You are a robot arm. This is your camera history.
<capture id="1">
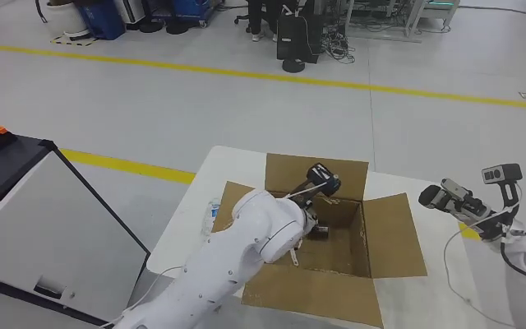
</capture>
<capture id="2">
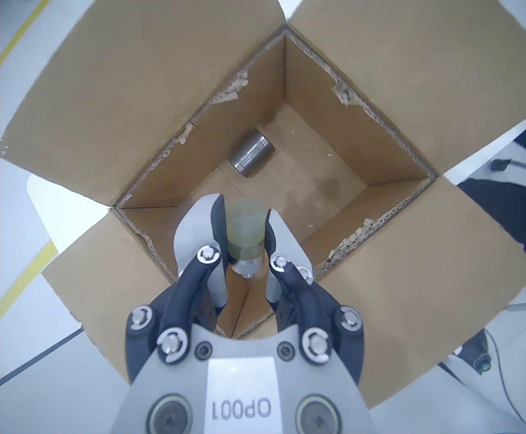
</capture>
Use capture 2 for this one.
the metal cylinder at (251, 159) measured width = 69 millimeters
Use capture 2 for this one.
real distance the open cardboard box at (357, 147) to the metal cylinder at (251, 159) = 158 millimeters
